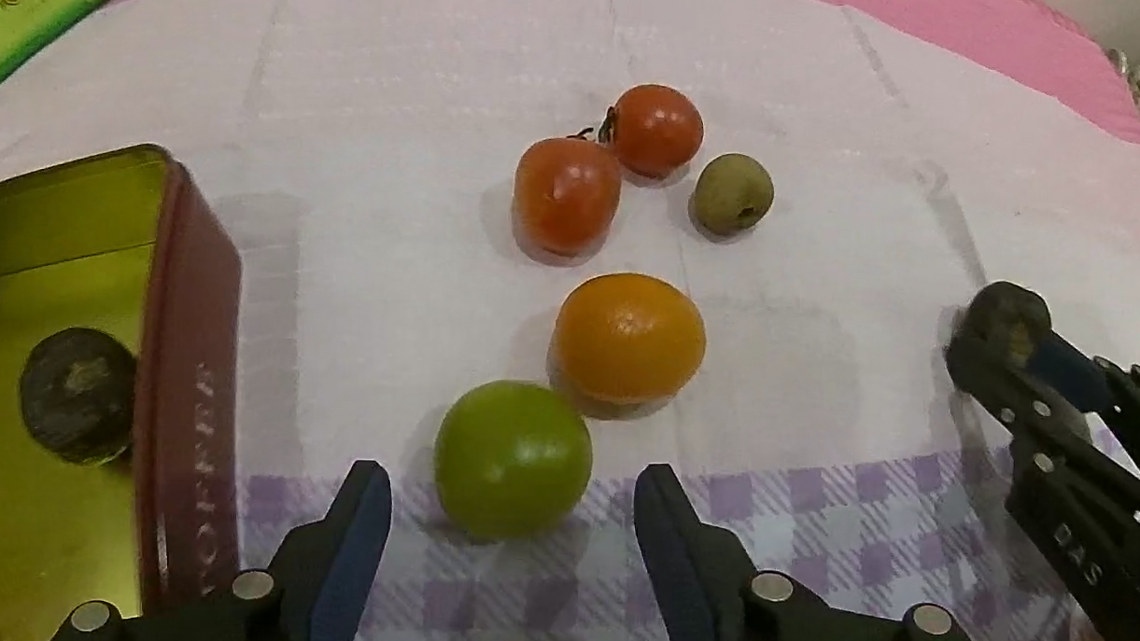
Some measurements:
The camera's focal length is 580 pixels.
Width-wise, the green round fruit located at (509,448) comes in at 34 millimetres.
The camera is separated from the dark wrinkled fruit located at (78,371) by 124 millimetres.
